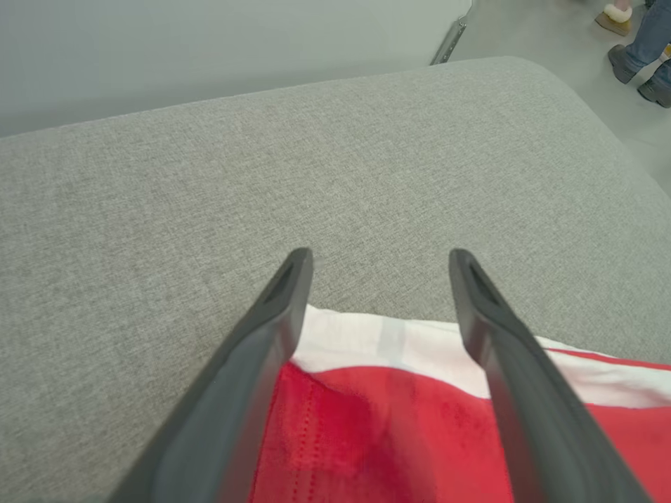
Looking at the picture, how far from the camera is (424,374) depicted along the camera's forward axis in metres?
0.161

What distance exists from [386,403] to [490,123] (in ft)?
0.777

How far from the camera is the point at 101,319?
0.135m

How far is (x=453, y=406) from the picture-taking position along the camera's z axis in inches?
6.12

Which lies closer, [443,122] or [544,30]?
[443,122]

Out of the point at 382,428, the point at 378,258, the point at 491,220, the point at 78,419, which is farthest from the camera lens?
the point at 491,220

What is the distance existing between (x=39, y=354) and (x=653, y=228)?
430mm

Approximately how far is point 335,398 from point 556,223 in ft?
0.662

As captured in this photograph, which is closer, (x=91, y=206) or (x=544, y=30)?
(x=91, y=206)

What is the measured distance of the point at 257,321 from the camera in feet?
0.263

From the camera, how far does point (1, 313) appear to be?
129mm

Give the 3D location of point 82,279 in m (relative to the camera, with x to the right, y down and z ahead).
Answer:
(-0.098, 0.011, 0.141)

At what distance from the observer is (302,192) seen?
0.186 meters

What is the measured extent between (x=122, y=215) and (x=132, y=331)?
5.4cm

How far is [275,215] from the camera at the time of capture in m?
0.175

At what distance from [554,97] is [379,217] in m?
0.301

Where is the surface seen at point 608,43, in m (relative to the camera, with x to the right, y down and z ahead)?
(1.121, -0.860, 1.255)

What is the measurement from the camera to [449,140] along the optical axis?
0.799 ft

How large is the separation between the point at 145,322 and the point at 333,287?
77mm

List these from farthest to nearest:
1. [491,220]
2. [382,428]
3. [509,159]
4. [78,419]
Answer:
[509,159] > [491,220] > [382,428] > [78,419]

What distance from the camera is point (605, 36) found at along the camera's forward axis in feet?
4.175

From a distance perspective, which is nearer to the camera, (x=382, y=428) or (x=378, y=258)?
(x=382, y=428)

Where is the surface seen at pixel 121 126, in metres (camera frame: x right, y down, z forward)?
(-0.111, -0.065, 0.185)
